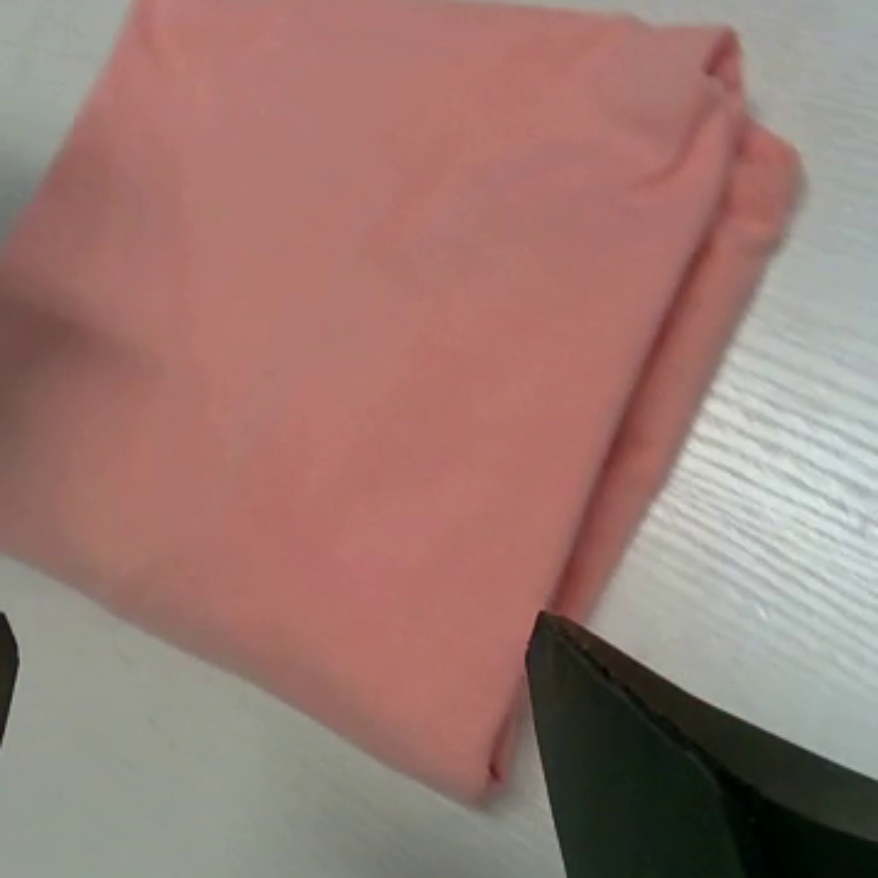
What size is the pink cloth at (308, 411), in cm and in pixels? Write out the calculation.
Physical size: about 21.3 cm
Endpoints: (189, 647), (513, 9)
Size in pixels = sqrt((513 - 189)^2 + (647 - 9)^2) = 716 px
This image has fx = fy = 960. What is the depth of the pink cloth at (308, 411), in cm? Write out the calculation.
Depth = focal length * physical size / size in pixels = 960 * 21.3 / 716 = 28.6 cm
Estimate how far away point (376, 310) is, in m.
0.283
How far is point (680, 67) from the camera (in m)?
0.254
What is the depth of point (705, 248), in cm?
25.4
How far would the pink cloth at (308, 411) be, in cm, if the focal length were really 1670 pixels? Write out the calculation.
Depth = focal length * physical size / size in pixels = 1670 * 21.3 / 716 = 49.7 cm
